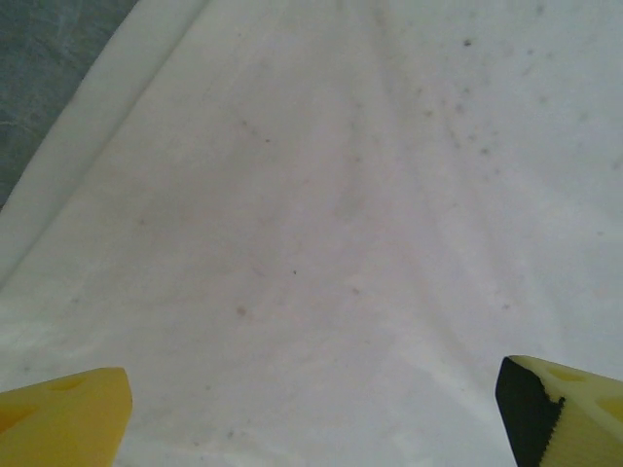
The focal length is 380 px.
Q1. what is distance of point x=321, y=214 to the camera
Reply in plain English.
A1. It's 15.6 cm away.

Q2. How far off is point x=321, y=214 from point x=56, y=89? Reply in plain English.
A2. 9.8 cm or so.

Q3. What's the distance to point x=56, y=89 from the camera position? Reply in plain English.
A3. Maybe 11.4 cm.

